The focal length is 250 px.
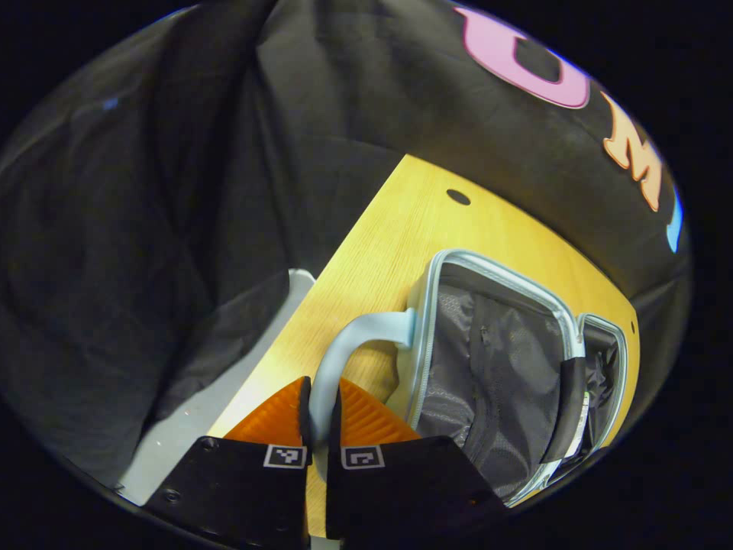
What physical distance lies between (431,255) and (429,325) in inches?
7.04

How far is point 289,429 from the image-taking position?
0.076 m

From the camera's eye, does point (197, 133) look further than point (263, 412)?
Yes

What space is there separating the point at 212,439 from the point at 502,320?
0.897ft

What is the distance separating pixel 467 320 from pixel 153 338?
0.657 m

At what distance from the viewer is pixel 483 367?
0.662ft

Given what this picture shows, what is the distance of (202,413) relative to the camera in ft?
2.139

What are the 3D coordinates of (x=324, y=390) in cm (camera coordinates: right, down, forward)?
(-2.0, 7.0, 11.6)

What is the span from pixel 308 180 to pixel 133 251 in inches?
19.87

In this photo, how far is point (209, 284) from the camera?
60.0cm

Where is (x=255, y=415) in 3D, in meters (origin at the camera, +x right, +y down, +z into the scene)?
(-0.046, 0.071, 0.083)

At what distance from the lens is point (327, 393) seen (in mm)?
115

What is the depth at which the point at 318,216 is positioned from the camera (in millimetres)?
756

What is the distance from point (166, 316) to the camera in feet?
1.444

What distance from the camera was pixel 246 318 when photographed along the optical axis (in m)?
0.816

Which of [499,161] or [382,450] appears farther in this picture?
[499,161]

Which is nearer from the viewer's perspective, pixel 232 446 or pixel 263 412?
pixel 232 446

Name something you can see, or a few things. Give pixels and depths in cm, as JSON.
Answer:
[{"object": "small open light-blue suitcase", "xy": [495, 367], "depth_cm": 20.3}]
